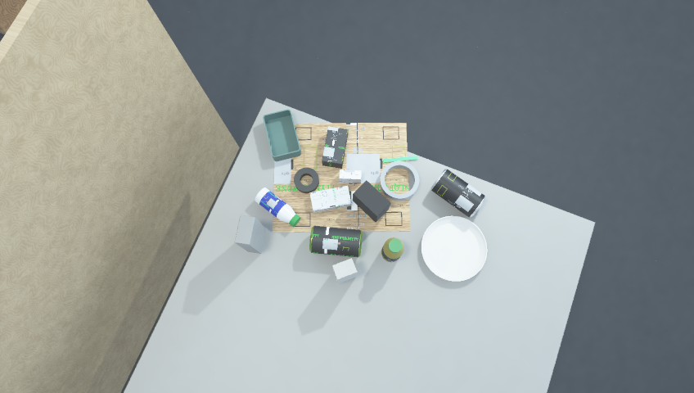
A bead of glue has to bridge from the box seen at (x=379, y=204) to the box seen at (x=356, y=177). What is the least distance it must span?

1.6cm

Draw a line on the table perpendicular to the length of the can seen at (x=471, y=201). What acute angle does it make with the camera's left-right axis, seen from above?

52°

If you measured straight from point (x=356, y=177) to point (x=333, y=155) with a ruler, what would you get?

8.1cm

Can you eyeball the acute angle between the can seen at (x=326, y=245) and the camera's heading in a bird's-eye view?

84°

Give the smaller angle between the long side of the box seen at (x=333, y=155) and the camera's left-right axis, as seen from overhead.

81°

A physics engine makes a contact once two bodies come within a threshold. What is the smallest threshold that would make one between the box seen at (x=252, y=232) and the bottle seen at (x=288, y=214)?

3.7cm

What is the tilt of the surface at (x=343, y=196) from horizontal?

0°

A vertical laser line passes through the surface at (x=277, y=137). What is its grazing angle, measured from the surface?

90°

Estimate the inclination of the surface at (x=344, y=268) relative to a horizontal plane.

0°

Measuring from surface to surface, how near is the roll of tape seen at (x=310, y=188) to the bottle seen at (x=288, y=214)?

4.7cm

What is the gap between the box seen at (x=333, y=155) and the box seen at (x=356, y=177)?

1.4cm

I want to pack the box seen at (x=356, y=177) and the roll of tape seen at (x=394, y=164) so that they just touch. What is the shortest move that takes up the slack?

4.8cm

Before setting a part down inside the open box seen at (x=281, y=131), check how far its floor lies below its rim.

3.4cm

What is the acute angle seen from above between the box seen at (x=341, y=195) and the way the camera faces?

79°

